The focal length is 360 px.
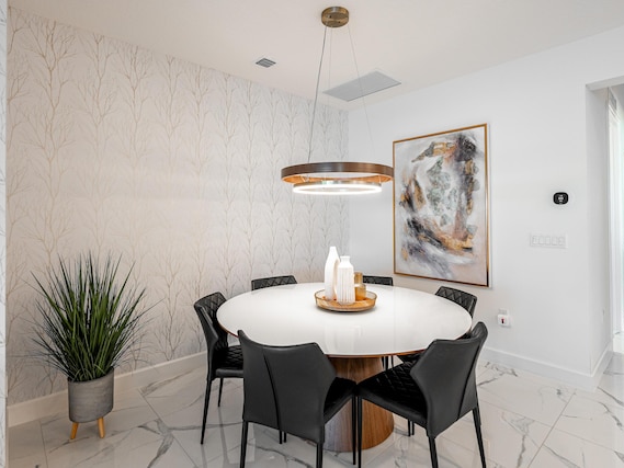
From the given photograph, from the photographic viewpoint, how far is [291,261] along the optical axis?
3.94 metres

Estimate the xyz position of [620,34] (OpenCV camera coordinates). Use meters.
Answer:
(2.21, -1.43, 2.52)

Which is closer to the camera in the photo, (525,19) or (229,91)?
(525,19)

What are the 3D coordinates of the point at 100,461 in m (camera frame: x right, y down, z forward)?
(-1.15, 1.24, 2.00)

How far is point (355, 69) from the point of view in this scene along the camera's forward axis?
3.23m

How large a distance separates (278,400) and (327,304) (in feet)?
2.57

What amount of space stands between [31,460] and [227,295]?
68.1 inches

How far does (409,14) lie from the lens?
93.2 inches

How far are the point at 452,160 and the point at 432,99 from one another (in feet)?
2.27

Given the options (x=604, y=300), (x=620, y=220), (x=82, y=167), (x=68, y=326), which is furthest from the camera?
(x=620, y=220)

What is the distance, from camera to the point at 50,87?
2493 millimetres

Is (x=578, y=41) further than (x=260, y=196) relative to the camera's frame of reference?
No

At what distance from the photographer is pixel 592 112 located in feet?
9.42

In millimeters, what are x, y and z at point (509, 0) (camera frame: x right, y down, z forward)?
(1230, -1455, 2206)

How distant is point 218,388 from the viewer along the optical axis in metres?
2.85

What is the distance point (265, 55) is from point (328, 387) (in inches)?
103

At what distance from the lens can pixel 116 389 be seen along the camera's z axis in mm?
2801

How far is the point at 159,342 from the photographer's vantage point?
3.05m

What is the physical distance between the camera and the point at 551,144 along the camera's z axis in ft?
9.39

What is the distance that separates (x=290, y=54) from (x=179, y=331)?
2524mm

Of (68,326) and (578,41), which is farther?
(578,41)

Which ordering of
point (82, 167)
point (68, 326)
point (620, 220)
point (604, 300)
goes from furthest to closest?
point (620, 220)
point (604, 300)
point (82, 167)
point (68, 326)

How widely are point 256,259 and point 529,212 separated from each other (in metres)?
2.53
